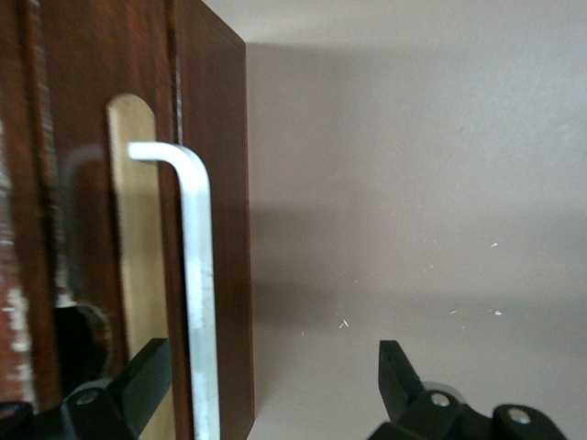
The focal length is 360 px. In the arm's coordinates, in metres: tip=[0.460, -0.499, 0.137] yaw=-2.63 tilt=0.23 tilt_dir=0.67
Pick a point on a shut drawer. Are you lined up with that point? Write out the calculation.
Shut drawer: at (138, 266)
Where the gripper would land: (322, 275)
Error right in the picture ≈ -0.059 m
Error up in the picture ≈ 0.044 m
Picture right, in the arm's axes = (cos(yaw), sin(yaw)) = (cos(-2.63), sin(-2.63)) = (-0.872, -0.490)
Picture up, in the arm's axes = (-sin(yaw), cos(yaw)) = (0.490, -0.872)
Move = error right * picture right + error up * picture up = -0.059 * (-0.872, -0.490) + 0.044 * (0.490, -0.872) = (0.073, -0.009) m
Goal = tip + move = (0.460, -0.499) + (0.073, -0.009) = (0.533, -0.508) m
Length of the move = sqrt(0.073^2 + (-0.009)^2) = 0.074 m
Lined up (within 0.02 m)? 0.074 >= 0.02, so no
